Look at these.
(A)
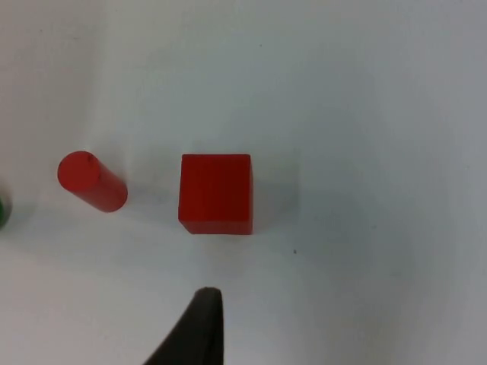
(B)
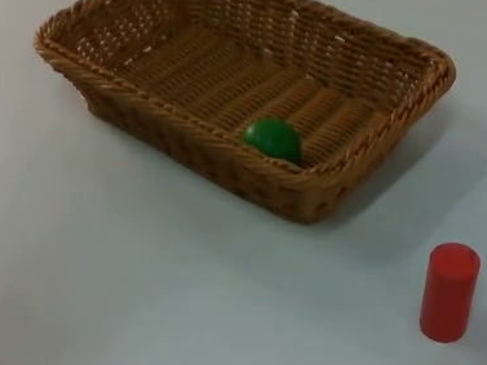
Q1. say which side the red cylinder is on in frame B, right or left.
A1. right

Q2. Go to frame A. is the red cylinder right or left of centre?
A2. left

